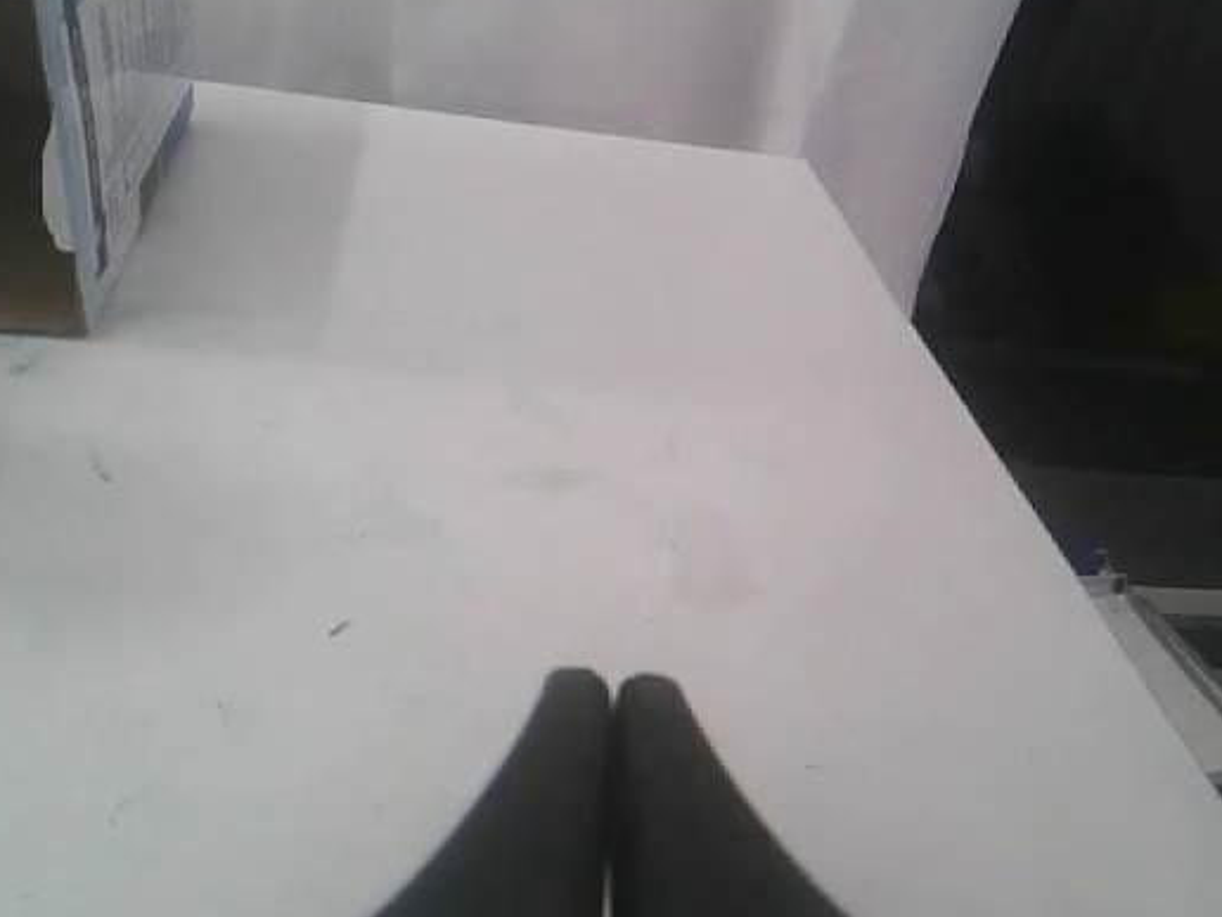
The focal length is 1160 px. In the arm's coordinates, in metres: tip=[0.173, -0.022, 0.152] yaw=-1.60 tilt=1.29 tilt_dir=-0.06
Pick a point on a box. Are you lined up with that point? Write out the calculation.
Box: at (24, 55)
Where the gripper would land if it went straight down: below the image
Offset right in the image ≈ -0.183 m
Offset up in the image ≈ 0.304 m
Image right, in the arm's axes = (cos(yaw), sin(yaw)) = (cos(-1.60), sin(-1.60)) = (-0.029, -1.000)
Image up, in the arm's axes = (-sin(yaw), cos(yaw)) = (1.000, -0.029)
Move = offset right * image right + offset up * image up = -0.183 * (-0.029, -1.000) + 0.304 * (1.000, -0.029) = (0.309, 0.174) m
Target = tip + move = (0.173, -0.022) + (0.309, 0.174) = (0.482, 0.152) m
Length of the move = sqrt(0.309^2 + 0.174^2) = 0.355 m
Lined up (within 0.02 m)? 0.355 >= 0.02, so no
